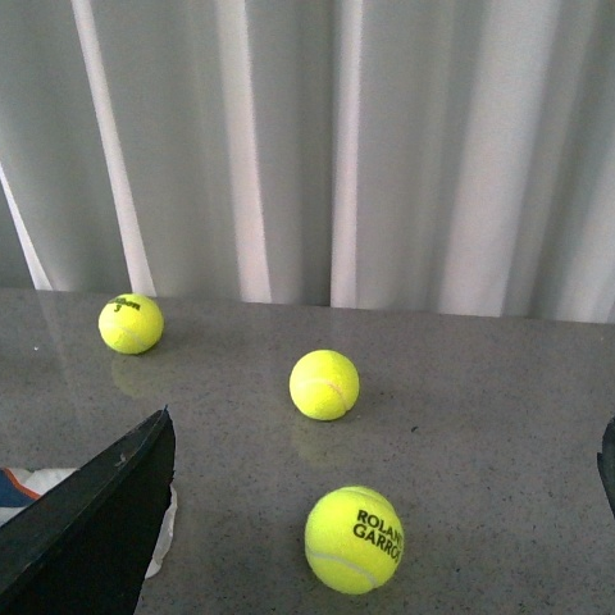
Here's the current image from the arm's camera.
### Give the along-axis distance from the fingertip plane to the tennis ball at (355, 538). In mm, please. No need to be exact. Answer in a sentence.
Ignoring sideways offset, the tennis ball at (355, 538) is ahead of the fingertips along the tool axis by 136 millimetres.

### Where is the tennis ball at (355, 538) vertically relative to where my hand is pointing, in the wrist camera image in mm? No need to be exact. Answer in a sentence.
The vertical component of the tennis ball at (355, 538)'s offset from the gripper axis, in the wrist image, is 221 millimetres down.

